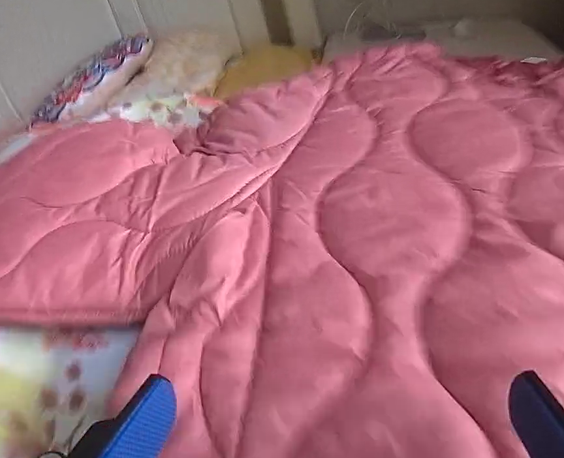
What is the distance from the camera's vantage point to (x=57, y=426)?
194 millimetres

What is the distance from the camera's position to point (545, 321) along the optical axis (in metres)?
0.141

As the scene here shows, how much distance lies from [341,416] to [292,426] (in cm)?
2.0

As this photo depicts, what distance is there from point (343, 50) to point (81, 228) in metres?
0.786

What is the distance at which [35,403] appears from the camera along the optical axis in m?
0.204

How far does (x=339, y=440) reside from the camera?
5.35 inches

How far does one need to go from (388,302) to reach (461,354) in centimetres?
4.1

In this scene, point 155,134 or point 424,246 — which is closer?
point 424,246

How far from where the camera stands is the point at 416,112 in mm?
284

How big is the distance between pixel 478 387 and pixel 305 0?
101.1 cm

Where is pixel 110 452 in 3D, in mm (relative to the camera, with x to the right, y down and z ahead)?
(-41, 48, 75)

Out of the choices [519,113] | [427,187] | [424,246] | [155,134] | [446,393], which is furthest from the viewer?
[155,134]

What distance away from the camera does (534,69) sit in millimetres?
303

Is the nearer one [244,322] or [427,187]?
[244,322]

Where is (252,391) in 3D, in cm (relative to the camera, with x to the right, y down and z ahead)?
(-1.4, 6.8, 16.2)

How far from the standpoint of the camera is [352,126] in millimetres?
287

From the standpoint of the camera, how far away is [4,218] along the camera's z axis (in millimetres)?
258

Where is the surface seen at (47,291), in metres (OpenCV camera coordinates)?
(-0.142, 0.033, 0.212)

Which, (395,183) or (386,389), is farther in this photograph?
(395,183)

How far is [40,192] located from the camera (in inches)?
10.40

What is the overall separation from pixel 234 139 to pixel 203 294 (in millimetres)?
134

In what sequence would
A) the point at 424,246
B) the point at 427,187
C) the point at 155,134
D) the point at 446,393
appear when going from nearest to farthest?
the point at 446,393 < the point at 424,246 < the point at 427,187 < the point at 155,134

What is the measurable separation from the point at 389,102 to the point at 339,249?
15.9 centimetres
